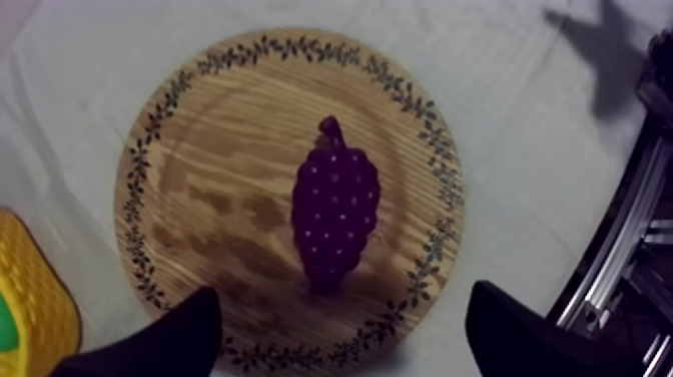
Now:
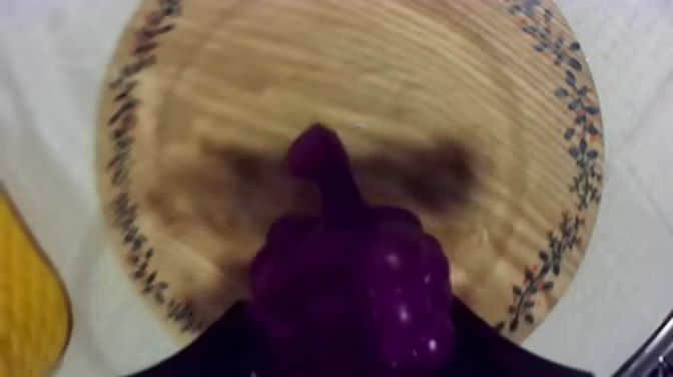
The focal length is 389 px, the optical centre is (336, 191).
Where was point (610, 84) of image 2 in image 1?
[460, 125]
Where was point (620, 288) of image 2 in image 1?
[502, 269]
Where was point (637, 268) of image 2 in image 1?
[513, 252]
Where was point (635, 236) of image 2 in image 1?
[504, 228]
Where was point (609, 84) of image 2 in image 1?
[459, 125]
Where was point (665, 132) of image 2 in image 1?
[513, 150]
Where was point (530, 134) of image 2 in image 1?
[402, 166]
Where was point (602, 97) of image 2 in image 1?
[455, 135]
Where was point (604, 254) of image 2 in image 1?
[480, 244]
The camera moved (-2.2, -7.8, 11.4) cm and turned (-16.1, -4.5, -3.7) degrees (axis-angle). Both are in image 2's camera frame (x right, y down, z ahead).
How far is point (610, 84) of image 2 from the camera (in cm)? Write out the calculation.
In image 1: (460, 125)
Lens distortion: too large to triangulate
Estimated depth: about 18.8 cm
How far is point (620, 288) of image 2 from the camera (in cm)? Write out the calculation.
In image 1: (502, 269)
Lens distortion: too large to triangulate
Estimated depth: about 21.2 cm
